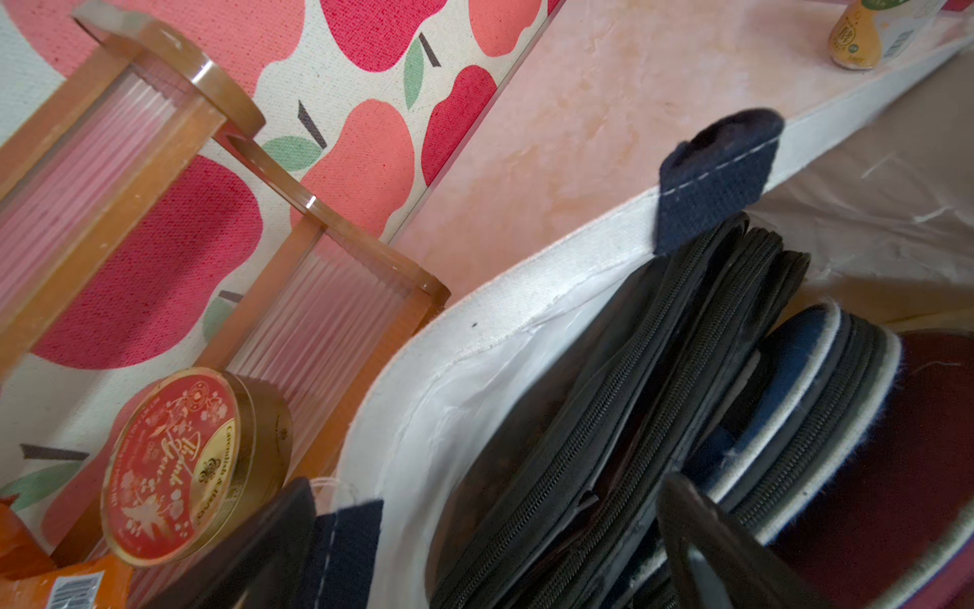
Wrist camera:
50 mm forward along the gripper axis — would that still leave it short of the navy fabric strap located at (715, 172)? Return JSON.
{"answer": false}

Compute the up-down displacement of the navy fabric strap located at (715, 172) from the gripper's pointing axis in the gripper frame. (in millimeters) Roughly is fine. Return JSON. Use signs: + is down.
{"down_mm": -75}

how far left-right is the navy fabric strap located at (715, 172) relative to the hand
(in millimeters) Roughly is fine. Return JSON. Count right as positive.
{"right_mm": 62}

